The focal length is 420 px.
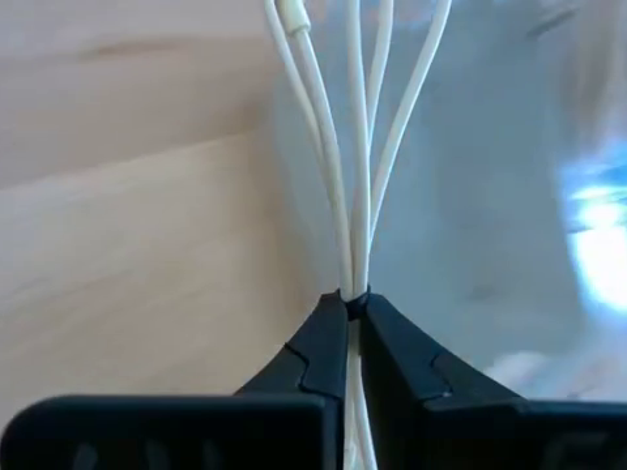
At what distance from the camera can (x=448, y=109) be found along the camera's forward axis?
303mm

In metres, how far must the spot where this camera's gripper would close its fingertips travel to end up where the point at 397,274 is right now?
0.162

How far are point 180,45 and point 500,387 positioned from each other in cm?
20.9

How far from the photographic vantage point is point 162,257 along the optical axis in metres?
0.192

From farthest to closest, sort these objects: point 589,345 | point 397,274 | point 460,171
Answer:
point 589,345 > point 460,171 > point 397,274

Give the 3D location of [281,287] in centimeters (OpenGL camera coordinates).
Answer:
(-1.7, -2.8, -22.3)

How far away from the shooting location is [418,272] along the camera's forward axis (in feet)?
0.904

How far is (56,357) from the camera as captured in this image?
0.543 ft

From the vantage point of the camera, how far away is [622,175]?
0.461 meters

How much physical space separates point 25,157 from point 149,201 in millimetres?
50

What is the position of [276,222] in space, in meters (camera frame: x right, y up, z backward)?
(-0.020, 0.007, -0.225)

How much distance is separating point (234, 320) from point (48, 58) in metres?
0.141

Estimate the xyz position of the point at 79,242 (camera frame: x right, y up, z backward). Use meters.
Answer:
(-0.098, -0.003, -0.174)

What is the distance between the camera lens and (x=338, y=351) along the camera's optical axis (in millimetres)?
72

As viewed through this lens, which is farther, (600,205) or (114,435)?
(600,205)

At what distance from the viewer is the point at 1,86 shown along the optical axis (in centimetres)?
16.6

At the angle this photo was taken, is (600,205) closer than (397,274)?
No

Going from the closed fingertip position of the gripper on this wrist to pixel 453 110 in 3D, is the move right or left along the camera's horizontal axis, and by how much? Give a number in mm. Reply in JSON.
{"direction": "right", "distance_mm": 92}

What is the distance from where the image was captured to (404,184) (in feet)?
0.906

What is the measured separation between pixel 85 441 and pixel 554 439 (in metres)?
0.040

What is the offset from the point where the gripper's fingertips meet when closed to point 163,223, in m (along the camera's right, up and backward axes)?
(-0.078, 0.025, -0.085)

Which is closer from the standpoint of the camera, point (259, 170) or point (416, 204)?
point (259, 170)

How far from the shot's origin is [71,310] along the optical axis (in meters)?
0.170

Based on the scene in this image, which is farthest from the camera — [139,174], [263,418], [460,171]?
[460,171]

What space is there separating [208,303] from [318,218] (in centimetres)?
7.7

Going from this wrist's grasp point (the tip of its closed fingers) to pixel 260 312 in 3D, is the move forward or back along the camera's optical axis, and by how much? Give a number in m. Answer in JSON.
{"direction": "forward", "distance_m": 0.106}

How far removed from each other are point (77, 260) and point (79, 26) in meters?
0.103
